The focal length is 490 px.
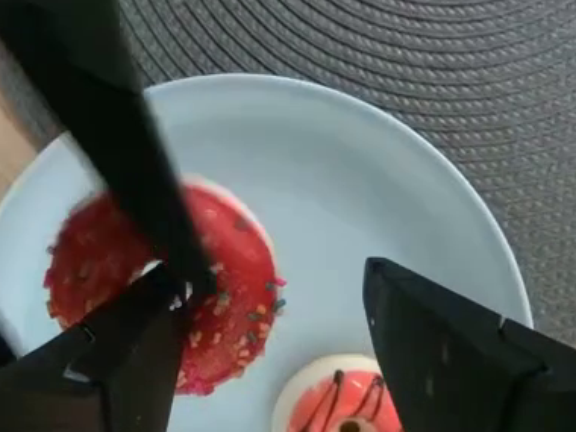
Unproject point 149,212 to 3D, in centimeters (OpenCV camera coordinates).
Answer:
(-2.5, -0.1, 8.7)

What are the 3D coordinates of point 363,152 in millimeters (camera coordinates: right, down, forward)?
(24, -21, 167)

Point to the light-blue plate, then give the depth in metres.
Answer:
[364, 172], 0.170 metres

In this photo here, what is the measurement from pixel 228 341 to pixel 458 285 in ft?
0.328

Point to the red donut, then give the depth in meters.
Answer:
[240,272], 0.101 meters

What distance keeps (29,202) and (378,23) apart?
0.137m

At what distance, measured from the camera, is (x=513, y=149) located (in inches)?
7.17

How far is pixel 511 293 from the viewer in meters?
0.171

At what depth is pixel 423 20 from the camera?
0.589ft

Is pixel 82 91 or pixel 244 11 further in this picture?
pixel 244 11

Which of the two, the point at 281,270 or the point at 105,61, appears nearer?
the point at 105,61

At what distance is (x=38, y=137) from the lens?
17.5 cm

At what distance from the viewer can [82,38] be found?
72 millimetres

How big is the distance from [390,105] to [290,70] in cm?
3.8

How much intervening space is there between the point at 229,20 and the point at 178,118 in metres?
0.046

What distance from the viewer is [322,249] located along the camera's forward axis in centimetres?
17.9

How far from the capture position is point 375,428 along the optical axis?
0.159 metres

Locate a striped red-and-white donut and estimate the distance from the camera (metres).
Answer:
(346, 416), 0.158 metres

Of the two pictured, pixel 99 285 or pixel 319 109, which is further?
pixel 319 109

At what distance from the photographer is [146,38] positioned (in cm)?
17.5
